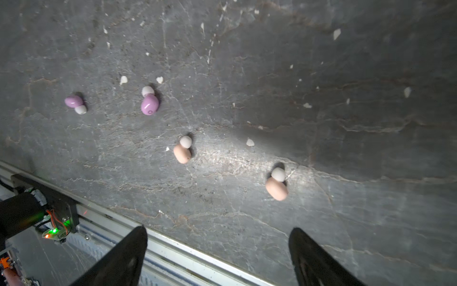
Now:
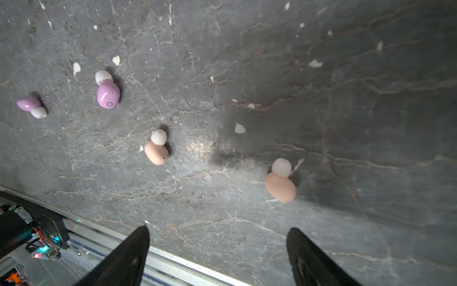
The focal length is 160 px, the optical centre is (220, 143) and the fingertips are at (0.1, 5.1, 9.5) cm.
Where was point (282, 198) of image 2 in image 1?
[277, 198]
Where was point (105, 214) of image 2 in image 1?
[121, 202]
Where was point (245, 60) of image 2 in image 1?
[259, 95]
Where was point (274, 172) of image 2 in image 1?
[273, 177]
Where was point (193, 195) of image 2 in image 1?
[206, 191]
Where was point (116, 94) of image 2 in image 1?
[156, 105]
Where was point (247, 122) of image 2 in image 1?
[256, 138]
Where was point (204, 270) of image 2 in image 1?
[205, 257]
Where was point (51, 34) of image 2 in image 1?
[108, 51]
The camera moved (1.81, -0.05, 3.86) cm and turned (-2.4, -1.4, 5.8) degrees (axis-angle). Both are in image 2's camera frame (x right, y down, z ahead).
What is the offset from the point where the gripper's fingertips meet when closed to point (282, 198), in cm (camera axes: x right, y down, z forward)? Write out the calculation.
In image 1: (277, 198)
Lens distortion: small, but non-square pixels can throw off triangulation
Depth by eye: about 10.5 cm
Right of the camera: about 4.1 cm
Down from the camera: about 3.4 cm
From the fingertips = (right, down, depth) - fingertips = (4.1, 3.4, 10.5) - (0.1, 5.1, 9.5) = (4.0, -1.7, 1.0) cm
Would the fingertips close on that exact spot? no
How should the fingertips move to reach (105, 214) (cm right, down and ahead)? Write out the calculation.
In image 1: (121, 202)
Lens distortion: small
Without the rotation = (121, 202) rotated by (2.4, 1.4, -5.8) degrees = (134, 203)
Disparity in x = 134 - 105 = 29 px
Pixels from centre = 134 - 220 = -86 px
Depth = (focal length * move right - pixels from centre * move ahead) / disparity = (160 * 1.81 - (-86) * 3.86) / 29 = (289.6 - (-331.96)) / 29 = 621.56 / 29 = 21.4 cm
Right of the camera: about -15.4 cm
Down from the camera: about 8.9 cm
From the fingertips = (right, down, depth) - fingertips = (-15.4, 8.9, 21.4) - (0.1, 5.1, 9.5) = (-15.5, 3.8, 11.9) cm
Would the fingertips close on that exact spot? no
